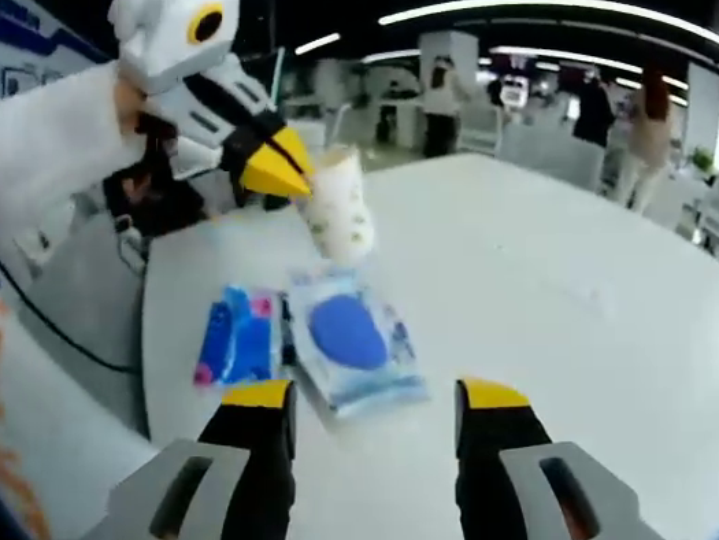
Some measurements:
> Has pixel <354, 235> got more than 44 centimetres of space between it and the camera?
no
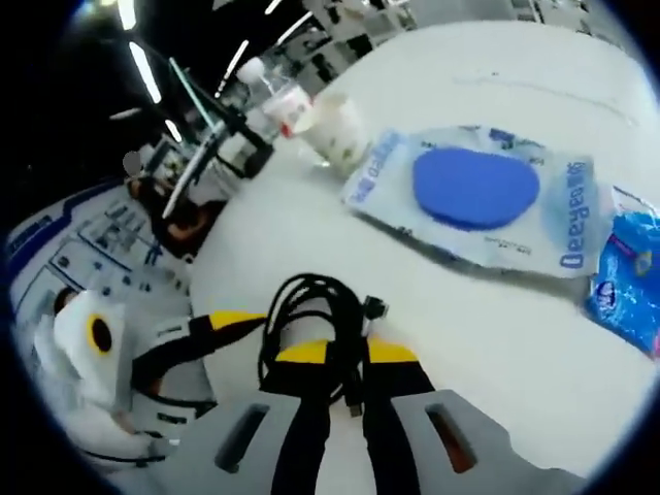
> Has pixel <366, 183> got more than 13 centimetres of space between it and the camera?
yes
